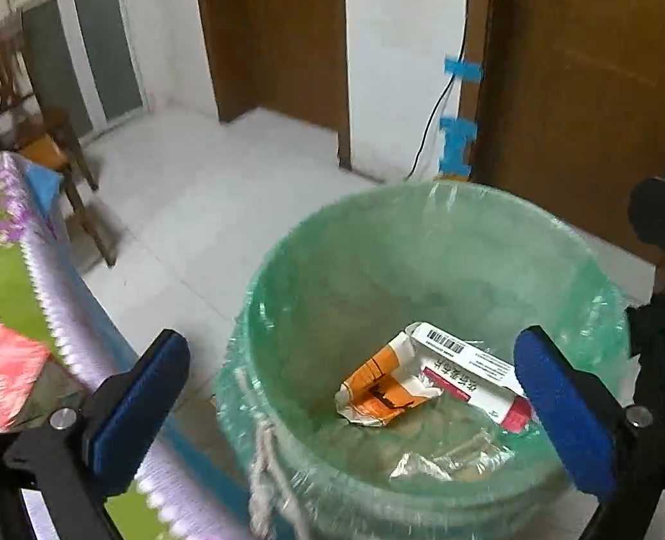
which one is more distant pixel (x=438, y=253) or pixel (x=607, y=221)
Pixel (x=607, y=221).
Where along the depth axis is pixel (x=301, y=185), counting from the camera in mm?
1547 millimeters.
If I'm looking through this camera, how far away is pixel (x=604, y=198) in mm?
1120 millimeters.
